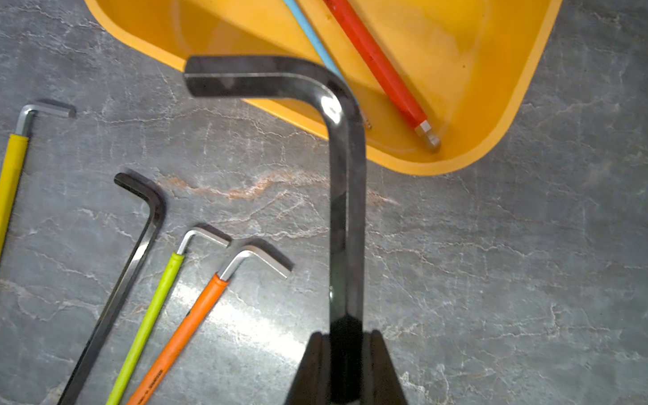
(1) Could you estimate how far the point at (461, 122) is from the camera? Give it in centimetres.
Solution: 19.8 cm
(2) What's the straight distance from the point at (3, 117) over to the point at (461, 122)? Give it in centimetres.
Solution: 33.1 cm
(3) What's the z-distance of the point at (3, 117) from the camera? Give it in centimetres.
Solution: 22.9 cm
